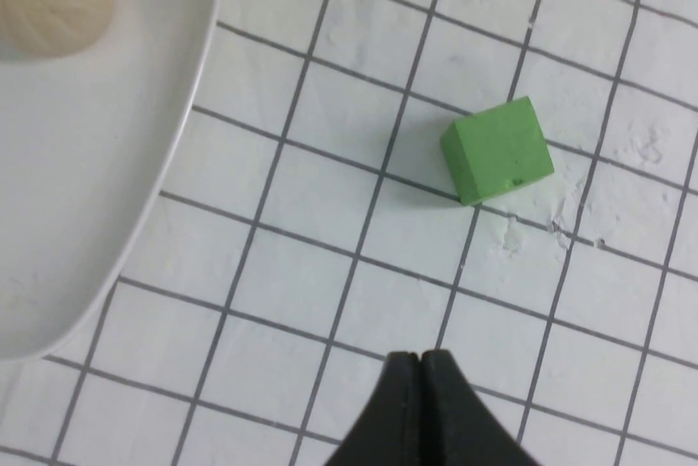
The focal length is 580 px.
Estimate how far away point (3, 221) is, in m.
0.249
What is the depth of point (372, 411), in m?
0.091
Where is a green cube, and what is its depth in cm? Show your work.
Pixel: (494, 146)
Edge pixels: (449, 167), (542, 134)
Apparent size = √((542 - 449)² + (167 - 134)²) = 99 px
True size ≈ 4.4 cm
Distance = focal length · true size / apparent size = 580 · 4.4 / 99 = 25.8 cm
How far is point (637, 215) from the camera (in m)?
0.291
